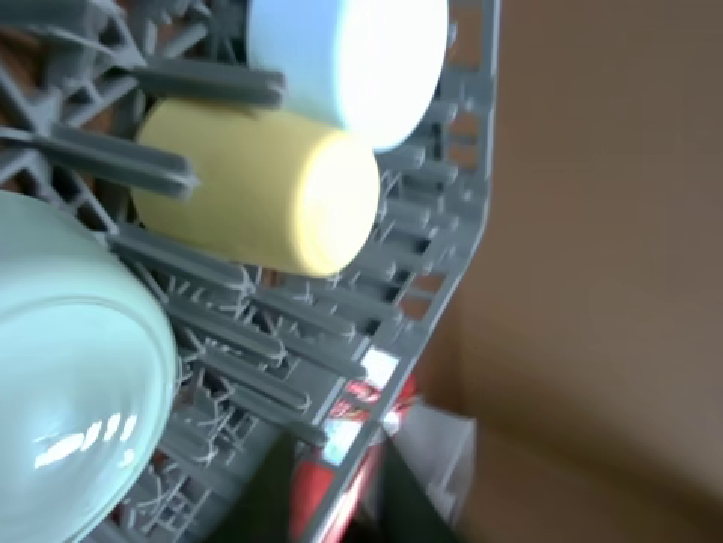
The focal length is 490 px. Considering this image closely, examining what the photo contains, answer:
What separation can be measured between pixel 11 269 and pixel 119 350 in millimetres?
35

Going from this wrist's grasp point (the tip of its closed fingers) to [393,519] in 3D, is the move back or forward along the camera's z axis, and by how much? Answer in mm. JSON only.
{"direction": "back", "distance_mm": 36}

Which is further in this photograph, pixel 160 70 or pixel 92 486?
pixel 160 70

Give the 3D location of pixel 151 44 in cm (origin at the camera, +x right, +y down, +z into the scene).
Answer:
(-8.8, -9.5, 19.9)

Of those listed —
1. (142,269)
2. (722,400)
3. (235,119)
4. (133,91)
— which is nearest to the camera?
(235,119)

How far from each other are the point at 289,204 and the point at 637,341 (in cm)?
74.6

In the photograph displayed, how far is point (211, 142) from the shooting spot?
0.585 ft

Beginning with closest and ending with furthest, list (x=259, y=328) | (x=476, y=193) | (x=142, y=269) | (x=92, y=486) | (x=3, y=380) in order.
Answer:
(x=3, y=380) → (x=92, y=486) → (x=142, y=269) → (x=259, y=328) → (x=476, y=193)

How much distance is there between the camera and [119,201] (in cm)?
19.6

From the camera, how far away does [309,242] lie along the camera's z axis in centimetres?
17.7

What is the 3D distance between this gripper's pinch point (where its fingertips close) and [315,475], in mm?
285

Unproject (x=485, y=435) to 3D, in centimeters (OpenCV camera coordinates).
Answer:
(31.8, 42.0, 126.8)

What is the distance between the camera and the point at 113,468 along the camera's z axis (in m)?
0.14

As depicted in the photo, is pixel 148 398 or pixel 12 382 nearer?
pixel 12 382

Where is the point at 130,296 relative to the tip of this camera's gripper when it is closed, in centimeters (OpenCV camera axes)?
(-6.1, -2.7, 4.2)

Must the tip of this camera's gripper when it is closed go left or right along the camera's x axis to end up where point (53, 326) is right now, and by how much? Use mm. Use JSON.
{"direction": "left", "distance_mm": 70}

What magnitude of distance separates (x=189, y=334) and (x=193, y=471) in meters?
0.10

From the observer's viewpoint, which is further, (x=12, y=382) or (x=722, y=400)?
(x=722, y=400)

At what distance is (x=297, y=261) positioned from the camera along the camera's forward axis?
7.18 inches

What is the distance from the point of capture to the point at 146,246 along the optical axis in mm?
200

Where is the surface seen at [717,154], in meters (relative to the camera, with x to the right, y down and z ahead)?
(0.354, -0.116, 0.500)

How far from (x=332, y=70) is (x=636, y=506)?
4.061 feet

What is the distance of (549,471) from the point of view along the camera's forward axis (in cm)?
117.9

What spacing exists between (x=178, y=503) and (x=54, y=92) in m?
0.26

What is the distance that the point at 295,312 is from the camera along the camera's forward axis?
1.009ft

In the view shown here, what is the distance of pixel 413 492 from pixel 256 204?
0.13 meters

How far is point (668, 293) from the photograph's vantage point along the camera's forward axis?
0.66 m
